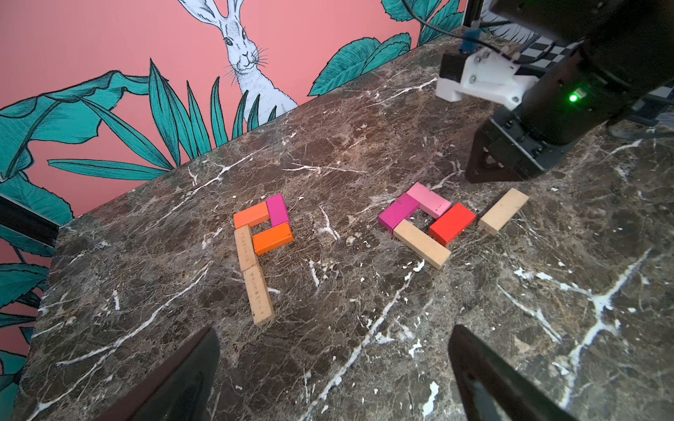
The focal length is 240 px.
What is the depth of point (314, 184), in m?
0.438
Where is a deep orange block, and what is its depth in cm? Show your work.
Location: (277, 235)
Edge pixels: (253, 246), (290, 230)
Size in pixels = √((290 - 253)² + (246 - 230)²) = 40 px
True size ≈ 6.1 cm
Depth = focal length × true size / size in pixels = 240 × 6.1 / 40 = 36.6 cm
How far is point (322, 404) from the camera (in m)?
0.256
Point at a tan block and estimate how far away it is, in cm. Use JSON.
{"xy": [427, 247], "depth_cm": 31.9}
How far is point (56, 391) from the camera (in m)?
0.311
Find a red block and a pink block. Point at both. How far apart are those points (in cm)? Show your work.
Red block: pixel (457, 218), depth ≈ 33.5 cm
Pink block: pixel (401, 209), depth ≈ 36.0 cm
Offset in the image plane ≈ 7.3 cm
Depth offset = 36.0 - 33.5 = 2.5 cm
Straight-line distance = √(offset in the image plane² + depth offset²) = √(7.3² + 2.5²) = 7.7 cm
